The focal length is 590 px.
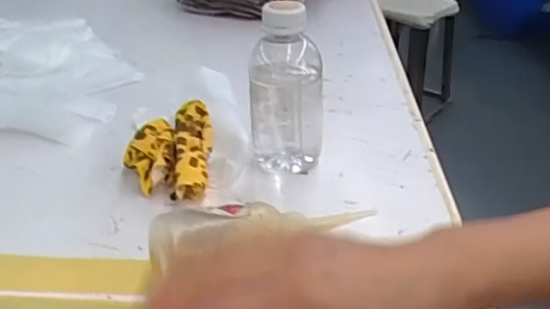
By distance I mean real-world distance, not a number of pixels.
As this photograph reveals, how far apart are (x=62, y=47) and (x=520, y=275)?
732 millimetres

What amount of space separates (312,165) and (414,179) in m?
0.10

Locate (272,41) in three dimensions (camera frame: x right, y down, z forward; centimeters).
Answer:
(-0.2, -10.2, 53.0)

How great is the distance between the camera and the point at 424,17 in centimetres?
211.1

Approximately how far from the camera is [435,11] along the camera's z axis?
2.16 m

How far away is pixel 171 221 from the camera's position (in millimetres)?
407

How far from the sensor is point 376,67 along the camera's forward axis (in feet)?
2.68

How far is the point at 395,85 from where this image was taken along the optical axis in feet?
2.50

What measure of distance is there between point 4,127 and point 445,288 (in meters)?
0.51

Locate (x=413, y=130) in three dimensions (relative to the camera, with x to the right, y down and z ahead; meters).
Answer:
(0.156, -0.028, 0.658)

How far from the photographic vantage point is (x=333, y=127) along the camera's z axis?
0.65 metres

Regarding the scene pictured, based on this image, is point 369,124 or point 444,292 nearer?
point 444,292

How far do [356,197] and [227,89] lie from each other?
21.4cm

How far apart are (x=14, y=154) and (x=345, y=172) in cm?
32.9

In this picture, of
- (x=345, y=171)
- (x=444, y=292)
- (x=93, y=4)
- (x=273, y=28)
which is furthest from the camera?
(x=93, y=4)

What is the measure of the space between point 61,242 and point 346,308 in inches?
13.03

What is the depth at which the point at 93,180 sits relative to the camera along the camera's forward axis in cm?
56.8

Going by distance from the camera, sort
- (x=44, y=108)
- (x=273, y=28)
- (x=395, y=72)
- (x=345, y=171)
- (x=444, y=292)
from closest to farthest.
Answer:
1. (x=444, y=292)
2. (x=273, y=28)
3. (x=345, y=171)
4. (x=44, y=108)
5. (x=395, y=72)

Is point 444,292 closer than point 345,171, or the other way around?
point 444,292

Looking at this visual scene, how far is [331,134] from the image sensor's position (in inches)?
24.80

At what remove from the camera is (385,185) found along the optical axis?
1.810 feet

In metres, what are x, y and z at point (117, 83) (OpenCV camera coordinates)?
(-0.198, -0.090, 0.737)

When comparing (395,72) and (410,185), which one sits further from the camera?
(395,72)
